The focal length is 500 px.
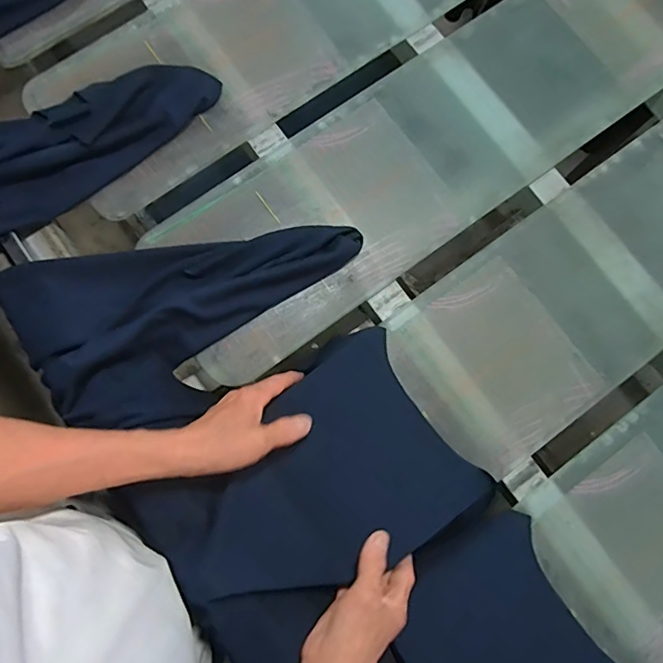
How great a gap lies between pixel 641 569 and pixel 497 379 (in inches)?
8.93

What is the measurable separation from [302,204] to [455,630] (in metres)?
0.461

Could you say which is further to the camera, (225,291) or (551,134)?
(551,134)

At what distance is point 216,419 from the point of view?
45.0 centimetres

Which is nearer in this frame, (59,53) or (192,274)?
(192,274)

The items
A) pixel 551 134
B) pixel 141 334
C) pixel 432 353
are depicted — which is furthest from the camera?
pixel 551 134

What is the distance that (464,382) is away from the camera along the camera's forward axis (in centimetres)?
53.1

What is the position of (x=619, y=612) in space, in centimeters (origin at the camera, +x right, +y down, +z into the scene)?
(27.9, 27.3, 50.1)

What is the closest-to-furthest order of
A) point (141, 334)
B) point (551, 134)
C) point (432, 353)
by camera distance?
1. point (141, 334)
2. point (432, 353)
3. point (551, 134)

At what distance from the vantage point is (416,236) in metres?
0.551

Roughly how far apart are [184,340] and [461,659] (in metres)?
0.411

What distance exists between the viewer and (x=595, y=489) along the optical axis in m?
0.516

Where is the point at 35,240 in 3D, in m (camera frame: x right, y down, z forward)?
(-0.318, -0.098, 0.525)

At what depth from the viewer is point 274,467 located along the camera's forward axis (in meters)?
0.483

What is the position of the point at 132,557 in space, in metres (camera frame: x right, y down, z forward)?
(-0.154, 0.174, 0.382)

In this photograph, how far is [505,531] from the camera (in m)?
0.509

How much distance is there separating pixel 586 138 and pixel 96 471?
0.616 m

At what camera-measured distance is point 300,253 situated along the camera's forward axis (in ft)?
1.683

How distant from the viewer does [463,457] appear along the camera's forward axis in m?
0.518

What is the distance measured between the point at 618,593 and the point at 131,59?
764mm

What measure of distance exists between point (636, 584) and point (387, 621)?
262 millimetres

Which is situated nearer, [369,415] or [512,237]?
[369,415]

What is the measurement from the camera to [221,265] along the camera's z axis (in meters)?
0.515
